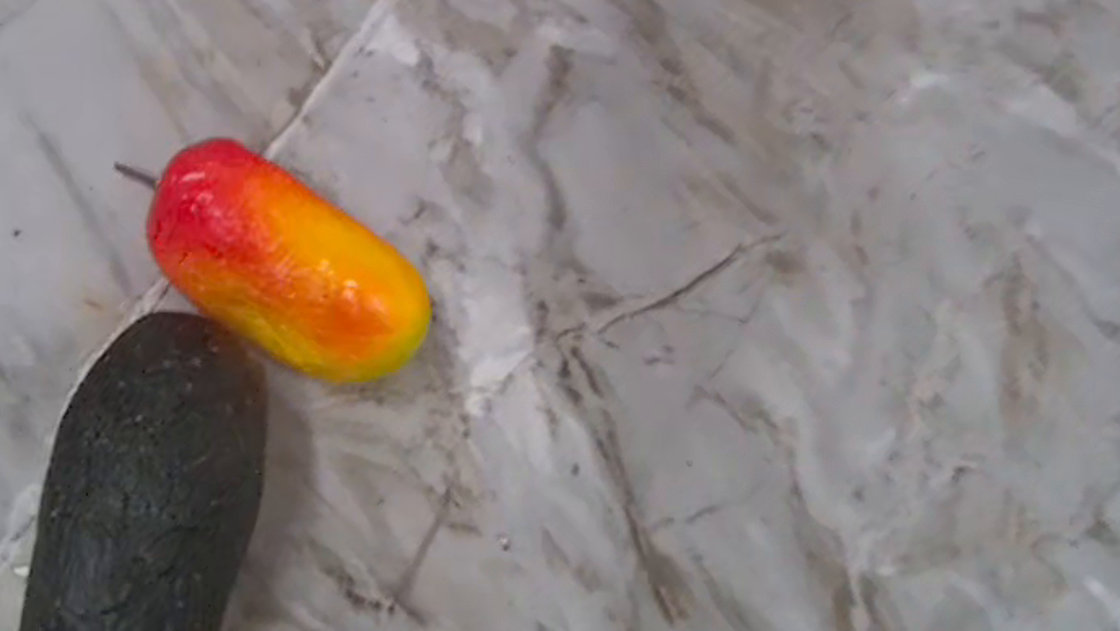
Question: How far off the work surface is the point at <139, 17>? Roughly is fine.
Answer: Its height is 0 centimetres.

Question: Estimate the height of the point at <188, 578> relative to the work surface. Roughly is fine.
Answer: It's 4 centimetres up.

